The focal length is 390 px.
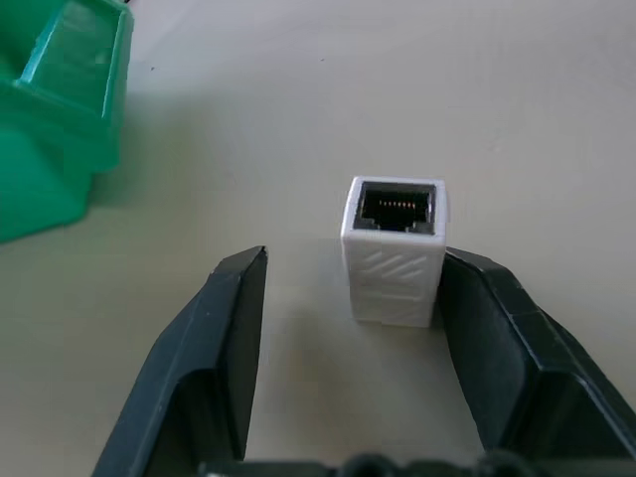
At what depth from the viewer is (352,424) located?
0.085 metres

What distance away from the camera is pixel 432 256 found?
78mm

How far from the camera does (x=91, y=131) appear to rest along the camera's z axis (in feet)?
0.368

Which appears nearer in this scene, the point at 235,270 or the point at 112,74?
the point at 235,270

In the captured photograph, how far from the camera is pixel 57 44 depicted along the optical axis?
0.119 m

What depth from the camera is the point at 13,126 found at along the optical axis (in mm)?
101

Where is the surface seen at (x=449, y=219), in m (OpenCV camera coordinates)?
(0.038, -0.006, 0.112)

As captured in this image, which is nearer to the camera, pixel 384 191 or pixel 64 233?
pixel 384 191

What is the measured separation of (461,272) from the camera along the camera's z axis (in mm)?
87

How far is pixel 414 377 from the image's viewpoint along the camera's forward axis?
8.9 cm

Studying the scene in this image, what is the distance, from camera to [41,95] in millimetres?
100

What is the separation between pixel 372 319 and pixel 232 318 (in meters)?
0.044

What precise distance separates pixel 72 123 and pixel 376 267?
9.3 cm

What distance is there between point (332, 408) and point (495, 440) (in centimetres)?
3.4

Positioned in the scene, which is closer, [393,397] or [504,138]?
[393,397]

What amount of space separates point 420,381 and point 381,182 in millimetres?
46

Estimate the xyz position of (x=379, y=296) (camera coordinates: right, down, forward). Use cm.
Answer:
(1.4, 1.3, 9.1)

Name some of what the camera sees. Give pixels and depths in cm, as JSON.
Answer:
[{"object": "white coupler", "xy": [396, 250], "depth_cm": 8.0}]
